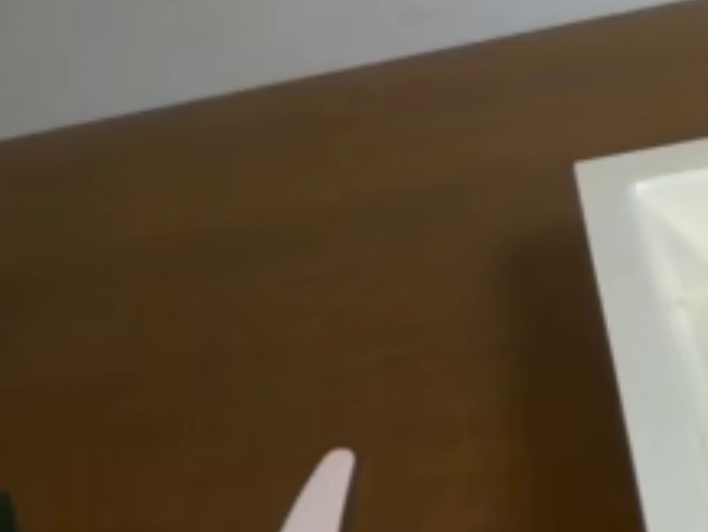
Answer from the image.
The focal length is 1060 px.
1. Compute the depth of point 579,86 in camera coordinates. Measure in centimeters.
Point 579,86 appears at a camera distance of 53.6cm.
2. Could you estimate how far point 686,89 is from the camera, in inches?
From the lens, point 686,89 is about 19.8in away.
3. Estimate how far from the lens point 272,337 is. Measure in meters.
Point 272,337 has a depth from the camera of 0.432m.
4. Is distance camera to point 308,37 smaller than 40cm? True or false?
False
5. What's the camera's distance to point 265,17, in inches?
From where the picture was taken, point 265,17 is about 24.4in away.
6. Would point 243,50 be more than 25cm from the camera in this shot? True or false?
True
